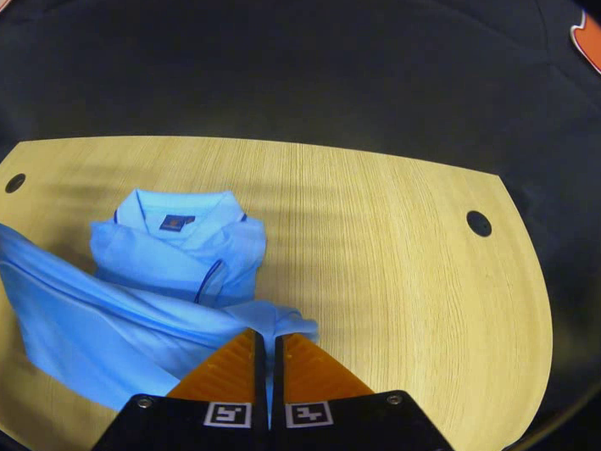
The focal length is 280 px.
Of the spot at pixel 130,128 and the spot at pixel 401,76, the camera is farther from the spot at pixel 130,128.
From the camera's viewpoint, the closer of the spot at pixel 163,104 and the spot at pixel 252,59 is the spot at pixel 252,59.
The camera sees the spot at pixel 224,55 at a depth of 28.0 centimetres.
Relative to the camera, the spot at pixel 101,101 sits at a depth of 31.9 centimetres.
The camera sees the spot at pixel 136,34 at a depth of 22.2 centimetres.
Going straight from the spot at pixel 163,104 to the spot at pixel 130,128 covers 9.9 centimetres.
